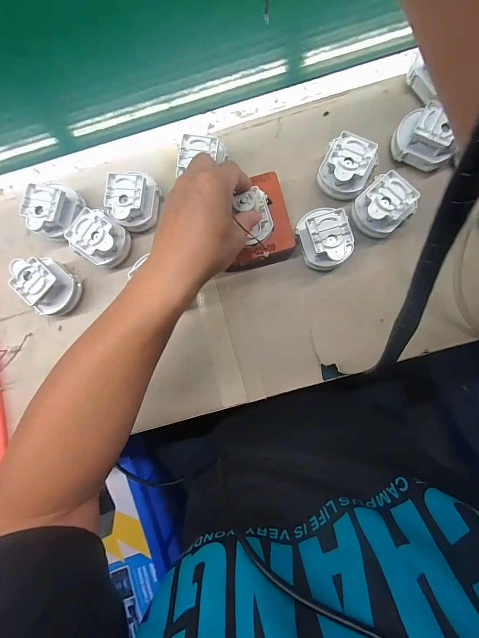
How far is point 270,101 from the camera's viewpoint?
42.2 cm

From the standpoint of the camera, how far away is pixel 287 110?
0.419 m

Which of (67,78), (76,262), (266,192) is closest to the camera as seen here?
(266,192)

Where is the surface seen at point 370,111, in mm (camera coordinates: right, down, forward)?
(165, -261, 394)

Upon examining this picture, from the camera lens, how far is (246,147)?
409 millimetres

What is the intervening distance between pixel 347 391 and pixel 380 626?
299 mm

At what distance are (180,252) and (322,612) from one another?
256mm

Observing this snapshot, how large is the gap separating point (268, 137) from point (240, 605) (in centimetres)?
47.0

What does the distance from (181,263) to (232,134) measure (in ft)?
0.855

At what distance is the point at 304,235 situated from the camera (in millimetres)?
372

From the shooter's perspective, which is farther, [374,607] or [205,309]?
[205,309]

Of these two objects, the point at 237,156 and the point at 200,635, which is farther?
the point at 237,156

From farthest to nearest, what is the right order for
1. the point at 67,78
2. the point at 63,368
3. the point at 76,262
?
the point at 67,78
the point at 76,262
the point at 63,368

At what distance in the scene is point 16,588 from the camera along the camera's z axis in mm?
200

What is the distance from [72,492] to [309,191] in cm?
40.6

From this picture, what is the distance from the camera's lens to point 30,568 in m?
0.207

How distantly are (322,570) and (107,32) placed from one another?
4.041 ft

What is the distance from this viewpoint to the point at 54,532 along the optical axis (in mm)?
225

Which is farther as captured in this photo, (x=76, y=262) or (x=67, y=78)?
(x=67, y=78)

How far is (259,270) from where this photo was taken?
39.5 centimetres

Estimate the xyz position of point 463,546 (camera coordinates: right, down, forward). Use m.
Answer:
(0.127, 0.129, 0.178)

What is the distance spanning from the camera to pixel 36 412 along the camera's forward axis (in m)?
0.241

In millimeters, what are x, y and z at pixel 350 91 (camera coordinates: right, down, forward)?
(143, -295, 406)
